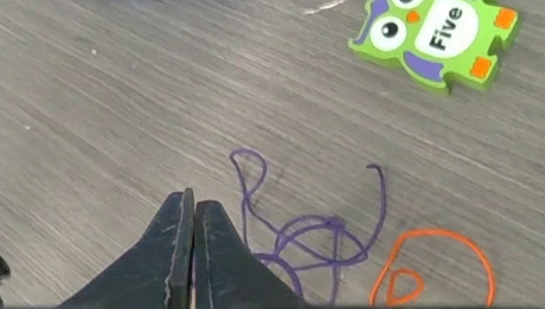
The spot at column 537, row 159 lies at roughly 0.29m from the camera.
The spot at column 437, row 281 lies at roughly 0.30m from the camera.
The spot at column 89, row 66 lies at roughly 0.40m from the camera.
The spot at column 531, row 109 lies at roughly 0.30m from the camera.
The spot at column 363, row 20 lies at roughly 0.33m from the camera.
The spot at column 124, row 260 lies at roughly 0.10m from the camera.
